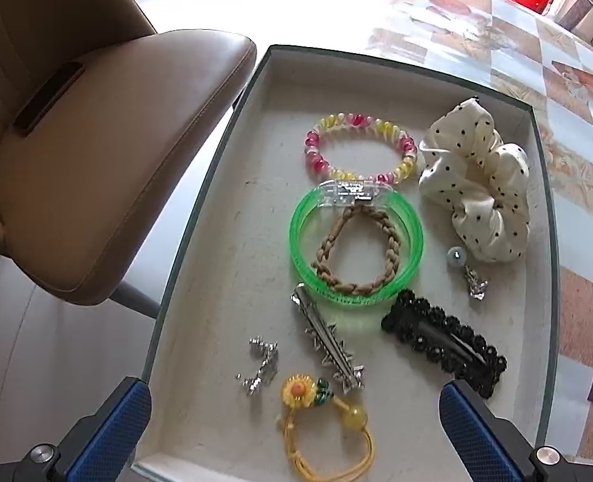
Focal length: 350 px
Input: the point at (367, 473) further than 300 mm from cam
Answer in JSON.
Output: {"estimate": false}
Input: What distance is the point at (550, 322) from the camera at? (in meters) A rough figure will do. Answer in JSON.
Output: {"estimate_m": 0.15}
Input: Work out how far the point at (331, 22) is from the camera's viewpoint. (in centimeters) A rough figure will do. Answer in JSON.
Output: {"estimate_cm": 119}
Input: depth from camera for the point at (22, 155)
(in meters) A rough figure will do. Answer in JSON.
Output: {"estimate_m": 0.43}
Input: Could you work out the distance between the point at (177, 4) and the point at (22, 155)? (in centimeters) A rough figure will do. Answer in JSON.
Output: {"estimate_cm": 140}
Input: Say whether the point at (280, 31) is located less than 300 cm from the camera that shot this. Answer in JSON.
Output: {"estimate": true}
